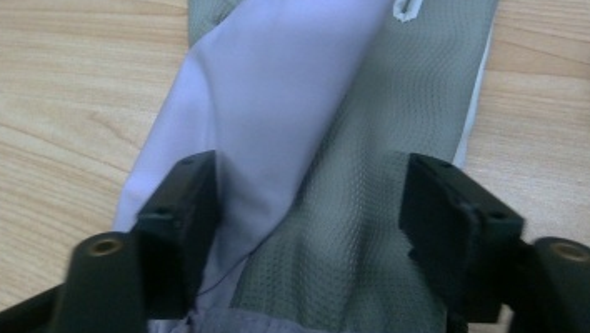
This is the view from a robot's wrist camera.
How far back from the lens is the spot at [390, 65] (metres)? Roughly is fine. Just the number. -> 0.11
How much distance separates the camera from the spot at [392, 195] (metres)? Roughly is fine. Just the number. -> 0.10
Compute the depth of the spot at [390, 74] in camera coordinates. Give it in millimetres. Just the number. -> 108
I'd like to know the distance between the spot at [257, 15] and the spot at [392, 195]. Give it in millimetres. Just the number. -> 57
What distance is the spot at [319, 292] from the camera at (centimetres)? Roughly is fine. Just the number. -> 8
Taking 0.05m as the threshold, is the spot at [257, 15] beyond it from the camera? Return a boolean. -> True
